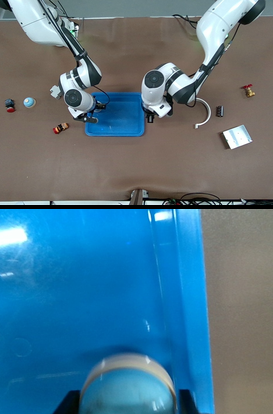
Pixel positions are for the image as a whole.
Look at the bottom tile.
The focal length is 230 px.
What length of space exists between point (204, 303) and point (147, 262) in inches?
1.83

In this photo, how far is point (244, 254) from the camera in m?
0.150

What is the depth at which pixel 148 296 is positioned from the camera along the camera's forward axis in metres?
0.157

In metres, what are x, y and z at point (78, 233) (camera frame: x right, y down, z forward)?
(-0.037, -0.049, 0.144)

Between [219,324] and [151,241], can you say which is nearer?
[151,241]

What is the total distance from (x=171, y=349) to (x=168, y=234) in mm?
80

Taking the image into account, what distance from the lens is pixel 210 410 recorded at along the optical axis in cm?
15.4

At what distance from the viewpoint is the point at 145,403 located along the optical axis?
12.5 centimetres

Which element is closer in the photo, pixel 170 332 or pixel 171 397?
pixel 171 397

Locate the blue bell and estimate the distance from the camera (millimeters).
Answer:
(128, 411), 122 millimeters

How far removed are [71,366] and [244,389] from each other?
0.477 ft

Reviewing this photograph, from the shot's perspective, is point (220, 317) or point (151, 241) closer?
point (151, 241)

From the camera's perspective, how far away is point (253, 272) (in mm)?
154

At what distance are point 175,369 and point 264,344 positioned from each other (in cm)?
7.3

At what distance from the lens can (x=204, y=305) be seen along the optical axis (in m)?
0.130

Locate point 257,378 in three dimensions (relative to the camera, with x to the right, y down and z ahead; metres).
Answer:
(0.101, 0.056, 0.183)

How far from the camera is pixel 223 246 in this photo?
14.9 cm

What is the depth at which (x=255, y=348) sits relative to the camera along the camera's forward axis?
17.4 cm
